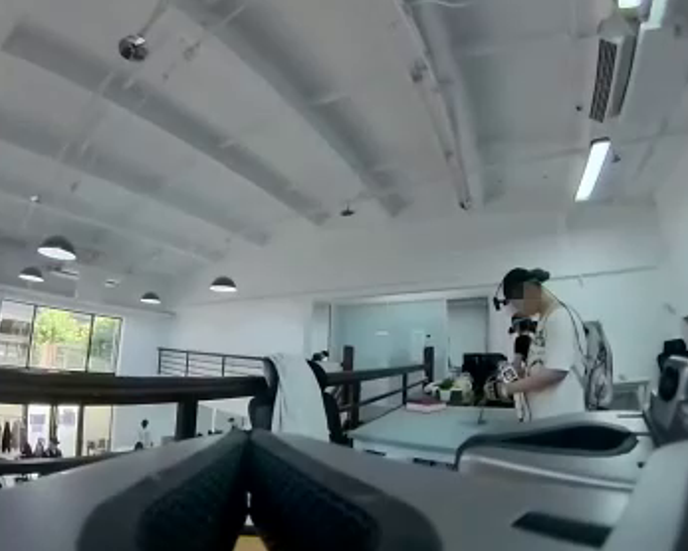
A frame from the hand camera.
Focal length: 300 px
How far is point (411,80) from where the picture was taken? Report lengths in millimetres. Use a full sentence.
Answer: The camera sees point (411,80) at a depth of 2505 mm.
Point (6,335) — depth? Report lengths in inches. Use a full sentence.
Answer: Point (6,335) appears at a camera distance of 132.4 in.
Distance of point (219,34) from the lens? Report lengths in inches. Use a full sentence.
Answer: From the lens, point (219,34) is about 73.1 in away.
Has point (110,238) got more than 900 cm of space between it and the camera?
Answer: No.
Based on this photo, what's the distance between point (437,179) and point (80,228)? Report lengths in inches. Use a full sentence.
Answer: Going straight from point (437,179) to point (80,228) covers 243.5 in.
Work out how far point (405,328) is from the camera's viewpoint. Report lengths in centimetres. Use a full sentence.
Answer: The distance between the lens and point (405,328) is 565.6 cm.
